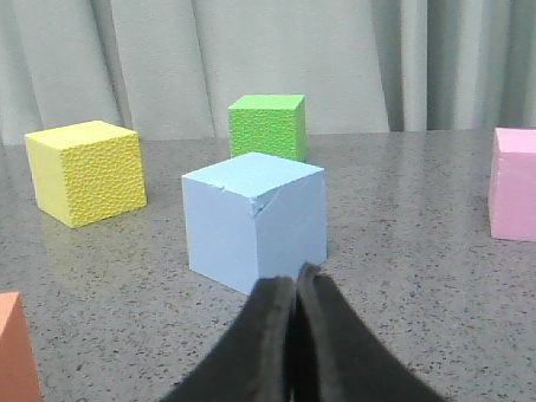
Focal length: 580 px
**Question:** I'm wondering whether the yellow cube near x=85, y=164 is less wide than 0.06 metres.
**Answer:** nope

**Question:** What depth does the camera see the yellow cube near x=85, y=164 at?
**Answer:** Its depth is about 41.1 centimetres.

